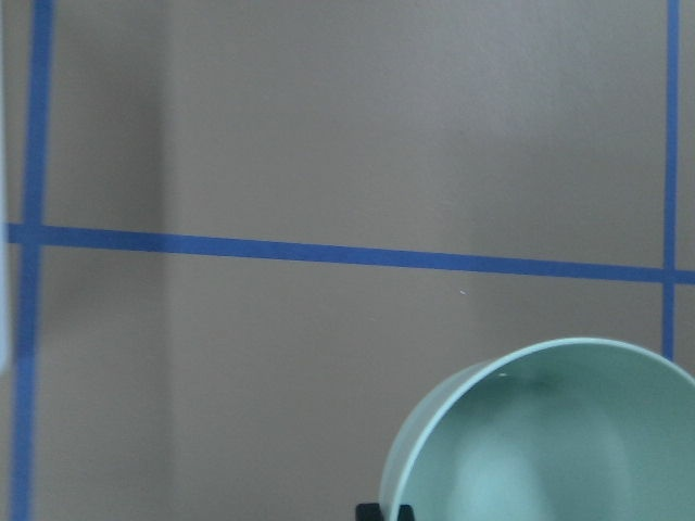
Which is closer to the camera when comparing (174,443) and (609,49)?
(174,443)

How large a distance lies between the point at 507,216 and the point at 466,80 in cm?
9.0

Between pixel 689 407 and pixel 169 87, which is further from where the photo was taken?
pixel 169 87

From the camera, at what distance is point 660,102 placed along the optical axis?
1.165 feet

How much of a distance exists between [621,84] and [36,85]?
0.361 meters

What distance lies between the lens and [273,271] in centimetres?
28.7

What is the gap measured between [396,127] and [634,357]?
18.4 centimetres

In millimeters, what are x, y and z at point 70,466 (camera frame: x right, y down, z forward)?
(-143, 104, 259)

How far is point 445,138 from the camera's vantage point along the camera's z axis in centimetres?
31.4

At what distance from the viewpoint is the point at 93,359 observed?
10.35 inches

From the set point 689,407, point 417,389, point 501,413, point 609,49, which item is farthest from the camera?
point 609,49

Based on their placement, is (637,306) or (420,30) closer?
(420,30)

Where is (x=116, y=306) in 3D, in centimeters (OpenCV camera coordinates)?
(-12.2, 2.3, 26.6)

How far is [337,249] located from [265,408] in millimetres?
99

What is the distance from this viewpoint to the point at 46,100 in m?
0.259

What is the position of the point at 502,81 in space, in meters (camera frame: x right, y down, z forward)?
(0.099, -0.117, 0.325)

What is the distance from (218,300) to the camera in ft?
0.915

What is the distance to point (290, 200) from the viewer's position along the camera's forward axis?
0.951 ft

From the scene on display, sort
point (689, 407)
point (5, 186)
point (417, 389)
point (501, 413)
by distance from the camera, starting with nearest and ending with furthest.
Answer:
point (689, 407)
point (501, 413)
point (5, 186)
point (417, 389)

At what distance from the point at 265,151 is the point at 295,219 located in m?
0.042

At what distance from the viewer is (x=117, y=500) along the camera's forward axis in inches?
10.41

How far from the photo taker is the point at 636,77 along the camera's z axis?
0.350m

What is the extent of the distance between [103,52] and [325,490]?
0.886 ft
